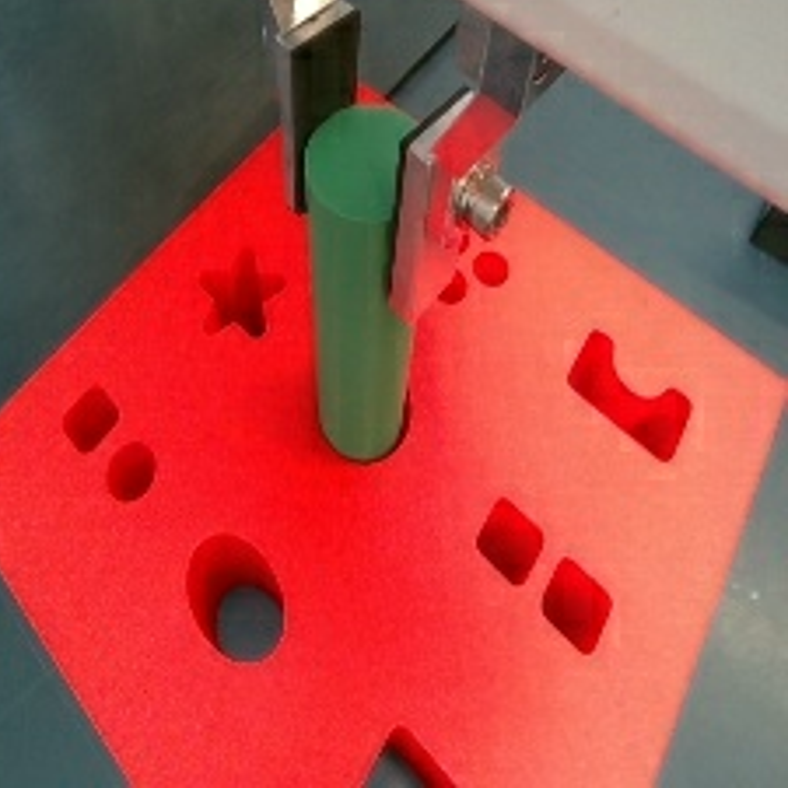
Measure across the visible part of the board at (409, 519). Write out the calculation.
Actual span ~ 25.0 cm
Opposite edges: (26, 387), (708, 623)
Apparent span = sqrt((708 - 26)**2 + (623 - 387)**2) = 722 px
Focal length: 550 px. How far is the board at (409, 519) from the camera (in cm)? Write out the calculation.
Distance from the camera = focal length * actual span / apparent span = 550 * 25.0 / 722 = 19.0 cm
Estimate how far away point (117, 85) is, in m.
0.256
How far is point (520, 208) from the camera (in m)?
0.248
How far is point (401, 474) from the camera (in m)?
0.197
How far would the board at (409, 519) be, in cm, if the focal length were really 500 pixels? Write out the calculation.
Distance from the camera = focal length * actual span / apparent span = 500 * 25.0 / 722 = 17.3 cm
